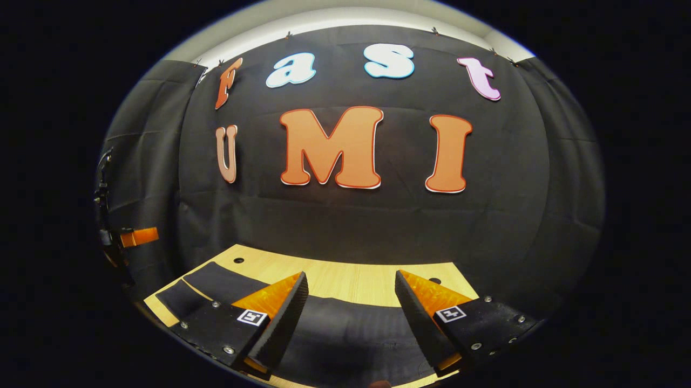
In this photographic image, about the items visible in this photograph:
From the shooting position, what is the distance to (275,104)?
55.8 centimetres

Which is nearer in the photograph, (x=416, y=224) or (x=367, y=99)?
(x=367, y=99)

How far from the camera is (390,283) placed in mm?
569

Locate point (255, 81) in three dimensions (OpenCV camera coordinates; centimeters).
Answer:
(-43.1, -62.6, 54.6)

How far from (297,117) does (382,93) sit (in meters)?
0.319

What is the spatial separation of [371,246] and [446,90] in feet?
2.513

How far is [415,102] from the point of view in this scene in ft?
1.595

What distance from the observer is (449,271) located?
0.594 meters

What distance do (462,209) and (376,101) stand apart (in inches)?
22.06

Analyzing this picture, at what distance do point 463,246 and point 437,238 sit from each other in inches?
6.36

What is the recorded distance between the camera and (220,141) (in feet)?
2.167

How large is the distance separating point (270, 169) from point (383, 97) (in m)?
0.526

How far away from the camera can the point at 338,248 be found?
0.690 metres

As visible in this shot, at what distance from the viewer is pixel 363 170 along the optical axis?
565 millimetres

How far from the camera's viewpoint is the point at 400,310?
40.5cm

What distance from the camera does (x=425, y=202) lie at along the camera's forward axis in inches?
22.90

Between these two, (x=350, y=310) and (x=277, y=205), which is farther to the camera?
(x=277, y=205)

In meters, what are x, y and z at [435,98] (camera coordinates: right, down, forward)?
(0.326, -0.413, 0.468)

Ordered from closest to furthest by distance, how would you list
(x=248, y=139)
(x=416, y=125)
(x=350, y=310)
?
(x=350, y=310), (x=416, y=125), (x=248, y=139)

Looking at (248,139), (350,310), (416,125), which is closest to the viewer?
(350,310)

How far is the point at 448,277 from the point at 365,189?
0.541 meters

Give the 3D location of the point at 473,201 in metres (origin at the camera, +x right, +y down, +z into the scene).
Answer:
(0.500, 0.015, 0.550)

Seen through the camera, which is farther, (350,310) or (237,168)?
(237,168)
